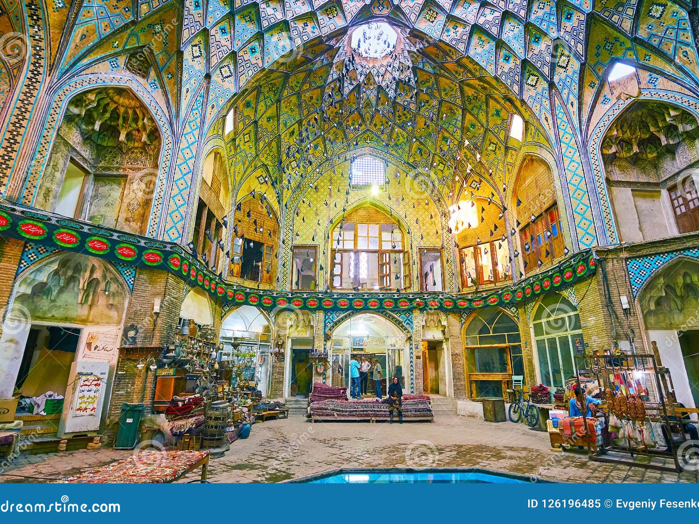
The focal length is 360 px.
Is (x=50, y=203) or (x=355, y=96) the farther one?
(x=355, y=96)

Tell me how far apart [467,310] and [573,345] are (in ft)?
18.0

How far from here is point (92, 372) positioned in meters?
8.78

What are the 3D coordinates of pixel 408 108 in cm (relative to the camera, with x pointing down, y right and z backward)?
(-813, 317, -1882)

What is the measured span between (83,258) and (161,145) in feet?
13.9

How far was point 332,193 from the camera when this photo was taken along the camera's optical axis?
65.1ft

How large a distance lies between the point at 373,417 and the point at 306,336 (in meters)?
6.22

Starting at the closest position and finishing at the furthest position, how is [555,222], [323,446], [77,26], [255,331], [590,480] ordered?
[590,480]
[323,446]
[77,26]
[555,222]
[255,331]

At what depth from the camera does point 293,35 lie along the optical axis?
46.8 feet

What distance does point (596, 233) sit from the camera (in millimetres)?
11171

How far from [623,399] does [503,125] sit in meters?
12.6

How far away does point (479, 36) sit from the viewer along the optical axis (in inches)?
561

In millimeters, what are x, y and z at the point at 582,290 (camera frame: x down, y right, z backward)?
(912, 7565, -11394)

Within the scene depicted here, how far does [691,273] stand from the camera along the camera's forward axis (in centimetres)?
1028

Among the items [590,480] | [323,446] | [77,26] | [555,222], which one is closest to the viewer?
[590,480]

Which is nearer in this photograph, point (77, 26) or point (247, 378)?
point (77, 26)

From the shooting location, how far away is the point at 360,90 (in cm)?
1859

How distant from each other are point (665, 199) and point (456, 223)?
8.49 m

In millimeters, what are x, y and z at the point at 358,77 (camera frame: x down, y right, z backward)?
(-9370, 474, -18044)

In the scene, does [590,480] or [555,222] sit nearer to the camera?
[590,480]

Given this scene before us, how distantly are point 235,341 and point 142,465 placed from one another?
11646 mm

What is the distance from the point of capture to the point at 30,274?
864cm

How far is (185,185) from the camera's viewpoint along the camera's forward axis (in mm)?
11718
